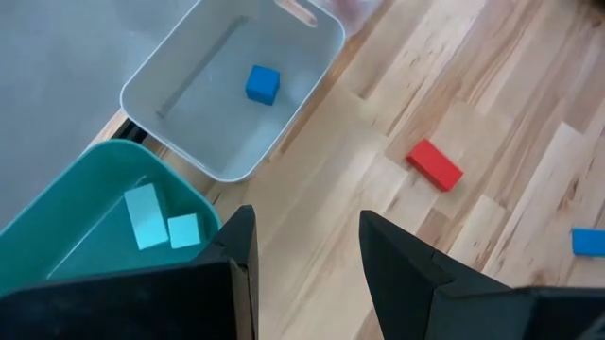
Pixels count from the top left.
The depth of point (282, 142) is 355mm.
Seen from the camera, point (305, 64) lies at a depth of 367mm.
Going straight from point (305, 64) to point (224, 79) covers 98mm.
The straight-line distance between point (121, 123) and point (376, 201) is 302mm.
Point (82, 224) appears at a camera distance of 314mm.
